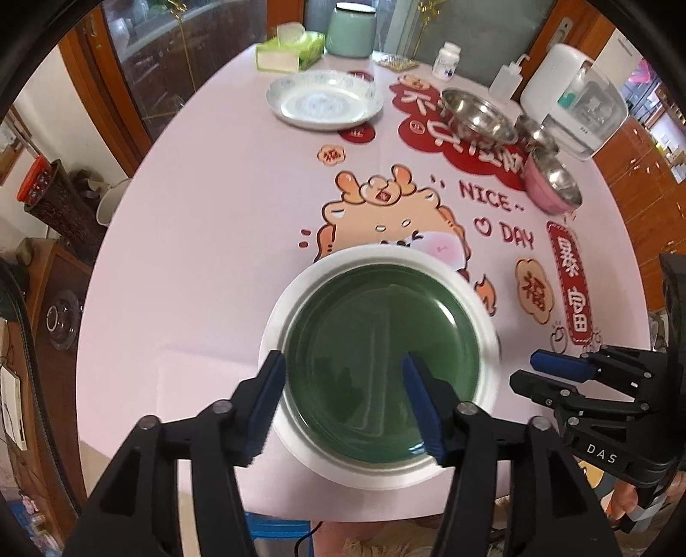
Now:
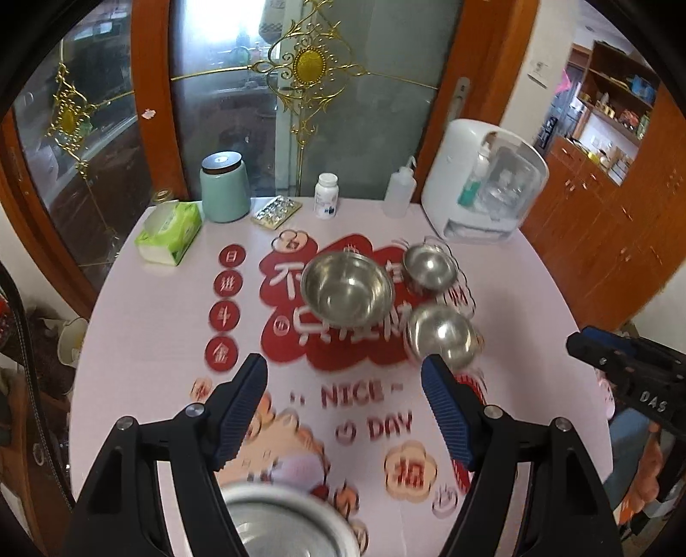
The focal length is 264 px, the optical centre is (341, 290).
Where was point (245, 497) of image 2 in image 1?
[382, 261]
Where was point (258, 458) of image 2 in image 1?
[396, 225]
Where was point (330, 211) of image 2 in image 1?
[449, 74]
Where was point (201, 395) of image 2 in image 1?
[330, 158]
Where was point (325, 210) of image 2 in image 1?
[445, 71]
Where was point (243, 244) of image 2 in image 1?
[369, 73]
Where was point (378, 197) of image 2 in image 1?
[484, 84]
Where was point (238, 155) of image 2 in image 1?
[372, 9]
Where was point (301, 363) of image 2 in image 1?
[439, 157]
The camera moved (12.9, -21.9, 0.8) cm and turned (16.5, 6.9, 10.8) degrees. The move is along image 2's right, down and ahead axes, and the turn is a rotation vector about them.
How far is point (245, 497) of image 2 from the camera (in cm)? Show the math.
In image 1: (382, 261)
Lens distortion: too large to triangulate
Estimated depth ≈ 23.7 cm
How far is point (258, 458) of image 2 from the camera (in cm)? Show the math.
In image 1: (396, 225)
Lens distortion: too large to triangulate
Estimated depth ≈ 28.6 cm
